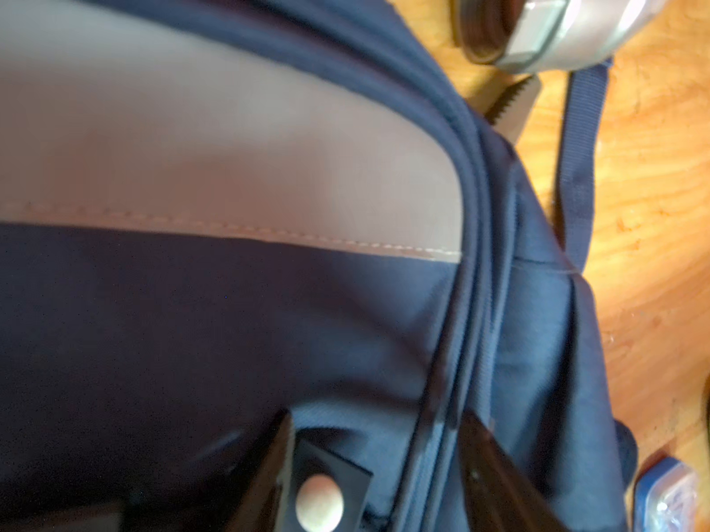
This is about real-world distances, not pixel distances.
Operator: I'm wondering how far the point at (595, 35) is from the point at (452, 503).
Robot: About 15.8 cm
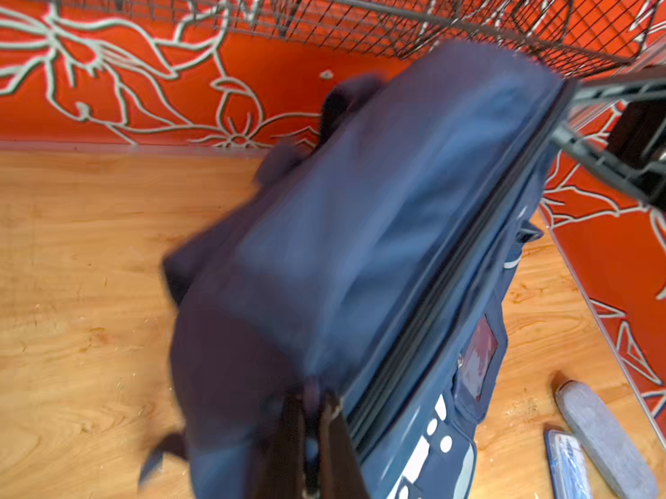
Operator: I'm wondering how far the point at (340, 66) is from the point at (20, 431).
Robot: About 54.3 cm
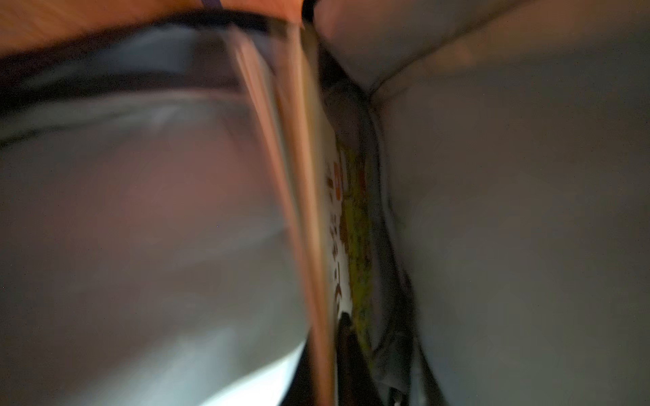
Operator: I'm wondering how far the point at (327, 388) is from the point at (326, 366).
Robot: About 0.7 cm
